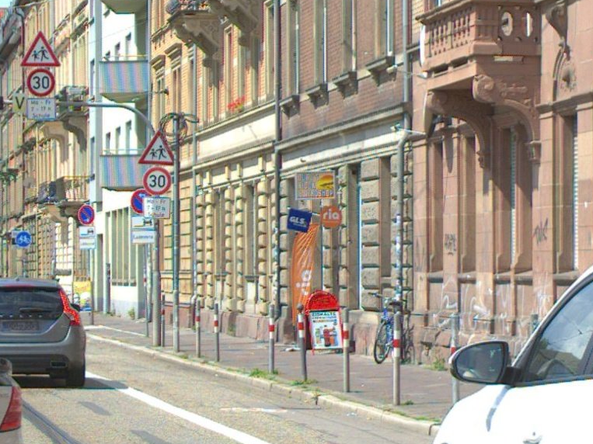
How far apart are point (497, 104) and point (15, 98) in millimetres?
19276

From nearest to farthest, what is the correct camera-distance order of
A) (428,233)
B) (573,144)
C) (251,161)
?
(573,144)
(428,233)
(251,161)

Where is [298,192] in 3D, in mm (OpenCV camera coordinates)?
(48, -583, 54556)

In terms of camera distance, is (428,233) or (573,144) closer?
(573,144)

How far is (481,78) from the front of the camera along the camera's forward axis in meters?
34.8

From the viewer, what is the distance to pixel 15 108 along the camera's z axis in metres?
53.6

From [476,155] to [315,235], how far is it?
50.0 feet

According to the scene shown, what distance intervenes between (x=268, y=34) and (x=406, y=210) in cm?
1526

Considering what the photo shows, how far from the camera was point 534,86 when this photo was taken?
111 feet

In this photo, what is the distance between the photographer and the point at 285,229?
185 ft

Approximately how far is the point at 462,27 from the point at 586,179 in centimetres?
371

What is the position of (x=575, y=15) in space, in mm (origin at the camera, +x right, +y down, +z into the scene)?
(3371, -2486, 32471)

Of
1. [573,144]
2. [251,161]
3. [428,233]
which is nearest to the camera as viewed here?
[573,144]

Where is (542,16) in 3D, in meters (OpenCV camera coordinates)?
(3.09, -2.58, 33.84)

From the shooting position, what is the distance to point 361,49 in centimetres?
4766

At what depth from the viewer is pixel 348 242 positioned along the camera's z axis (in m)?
48.8

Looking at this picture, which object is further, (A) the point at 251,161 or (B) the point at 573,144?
(A) the point at 251,161

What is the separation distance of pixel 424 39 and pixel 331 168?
8.68 m

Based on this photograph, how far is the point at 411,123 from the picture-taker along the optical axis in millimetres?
43472

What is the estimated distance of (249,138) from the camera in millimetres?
62773

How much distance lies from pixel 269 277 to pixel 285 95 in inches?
192

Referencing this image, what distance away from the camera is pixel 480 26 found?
3487cm
